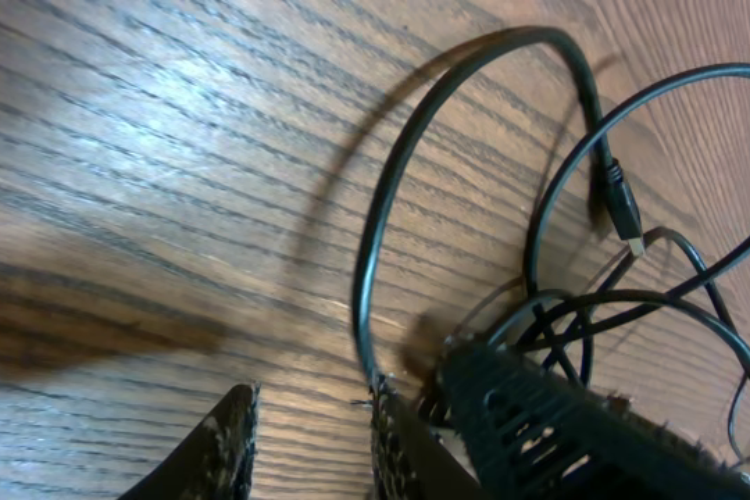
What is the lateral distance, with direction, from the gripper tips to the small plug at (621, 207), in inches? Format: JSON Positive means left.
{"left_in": -5.0}

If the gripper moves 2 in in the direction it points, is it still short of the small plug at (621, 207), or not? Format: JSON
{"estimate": true}

